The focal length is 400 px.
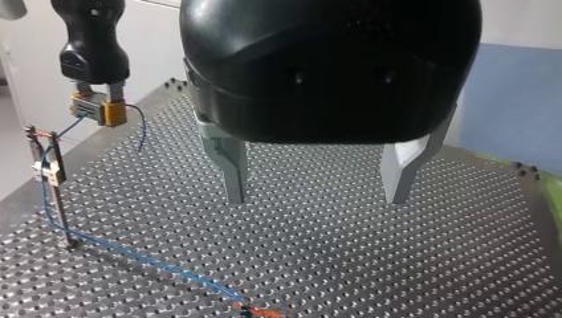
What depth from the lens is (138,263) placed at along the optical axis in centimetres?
50.6

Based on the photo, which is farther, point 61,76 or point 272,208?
point 61,76

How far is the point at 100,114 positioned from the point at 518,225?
65.9 cm

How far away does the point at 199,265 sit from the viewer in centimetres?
51.5

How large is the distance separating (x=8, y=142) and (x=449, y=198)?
184.2 cm

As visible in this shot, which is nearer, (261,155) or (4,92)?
(261,155)

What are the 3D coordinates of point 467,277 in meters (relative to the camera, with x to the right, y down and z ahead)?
(0.250, 0.146, 0.558)

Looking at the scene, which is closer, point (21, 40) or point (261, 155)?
point (261, 155)

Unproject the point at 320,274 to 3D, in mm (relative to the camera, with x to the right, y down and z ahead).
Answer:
(45, 136, 528)

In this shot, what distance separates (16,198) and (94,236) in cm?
14.0

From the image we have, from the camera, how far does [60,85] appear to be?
1639 millimetres

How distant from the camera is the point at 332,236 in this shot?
0.588 meters

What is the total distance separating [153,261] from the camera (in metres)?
0.506

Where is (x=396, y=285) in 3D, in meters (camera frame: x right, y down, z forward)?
(0.146, 0.150, 0.530)

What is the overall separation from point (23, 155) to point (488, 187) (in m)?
1.770

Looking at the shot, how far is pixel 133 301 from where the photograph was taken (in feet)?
1.513

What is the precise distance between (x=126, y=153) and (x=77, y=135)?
50.38 inches

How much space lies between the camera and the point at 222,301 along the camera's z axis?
1.564 feet

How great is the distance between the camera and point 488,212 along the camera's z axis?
27.05 inches

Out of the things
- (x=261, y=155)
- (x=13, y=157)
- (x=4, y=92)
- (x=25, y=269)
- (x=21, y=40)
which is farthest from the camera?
(x=4, y=92)

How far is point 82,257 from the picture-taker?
0.501m

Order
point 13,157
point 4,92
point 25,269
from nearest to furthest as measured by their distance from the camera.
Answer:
point 25,269
point 13,157
point 4,92

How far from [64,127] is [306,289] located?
1.653 m
